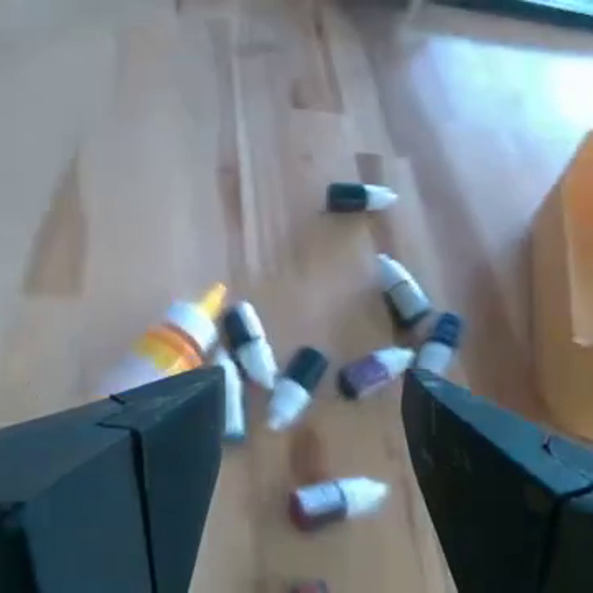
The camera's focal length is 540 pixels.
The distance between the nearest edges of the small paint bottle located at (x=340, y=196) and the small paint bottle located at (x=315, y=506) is 0.175 m.
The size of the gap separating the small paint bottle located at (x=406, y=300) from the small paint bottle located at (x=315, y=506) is 0.098 m.
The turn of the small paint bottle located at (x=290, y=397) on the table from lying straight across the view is 64°.
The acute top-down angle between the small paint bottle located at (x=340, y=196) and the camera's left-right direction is 9°.
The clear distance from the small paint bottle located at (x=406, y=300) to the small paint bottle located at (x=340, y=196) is 0.041 m.
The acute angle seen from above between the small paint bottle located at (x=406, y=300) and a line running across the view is 61°.
